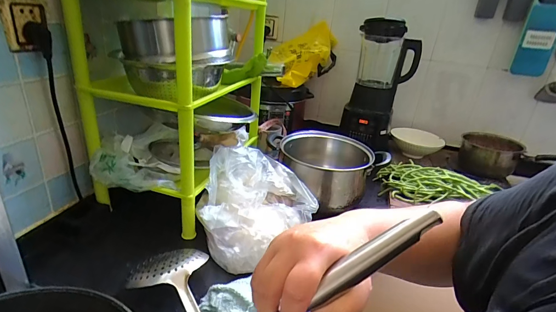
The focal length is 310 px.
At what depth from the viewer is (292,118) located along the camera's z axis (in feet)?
4.601

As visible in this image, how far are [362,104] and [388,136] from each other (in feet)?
0.504

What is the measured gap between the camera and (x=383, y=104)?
3.754 feet

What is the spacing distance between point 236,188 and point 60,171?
37.5 centimetres

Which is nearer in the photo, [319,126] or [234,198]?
[234,198]

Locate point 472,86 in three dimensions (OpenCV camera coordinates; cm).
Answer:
(75.0, -26.8, 121.3)

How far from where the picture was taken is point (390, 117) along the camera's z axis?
1.192 metres

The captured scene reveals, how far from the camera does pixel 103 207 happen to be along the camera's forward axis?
28.88 inches

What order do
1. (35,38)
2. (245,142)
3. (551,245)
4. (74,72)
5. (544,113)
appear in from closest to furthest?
(551,245), (35,38), (74,72), (245,142), (544,113)

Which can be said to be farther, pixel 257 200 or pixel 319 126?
pixel 319 126

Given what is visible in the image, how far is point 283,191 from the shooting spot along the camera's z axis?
69.0cm

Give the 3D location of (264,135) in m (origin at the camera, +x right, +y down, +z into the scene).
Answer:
(-0.044, -0.068, 1.038)

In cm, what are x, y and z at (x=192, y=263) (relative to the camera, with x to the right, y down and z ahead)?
(-14.5, 18.2, 53.2)

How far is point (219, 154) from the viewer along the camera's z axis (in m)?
0.755

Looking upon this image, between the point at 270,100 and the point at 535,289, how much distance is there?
0.998 metres

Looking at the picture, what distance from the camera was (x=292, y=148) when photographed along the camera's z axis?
1.002 m

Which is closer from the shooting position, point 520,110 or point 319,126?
point 520,110

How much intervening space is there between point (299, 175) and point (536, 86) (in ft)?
3.154

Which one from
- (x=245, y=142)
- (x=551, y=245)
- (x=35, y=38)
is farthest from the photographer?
(x=245, y=142)

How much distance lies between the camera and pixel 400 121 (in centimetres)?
122.1

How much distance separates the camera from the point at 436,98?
121.5 cm

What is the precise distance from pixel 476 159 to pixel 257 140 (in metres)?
0.726

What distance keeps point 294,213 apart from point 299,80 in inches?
26.06
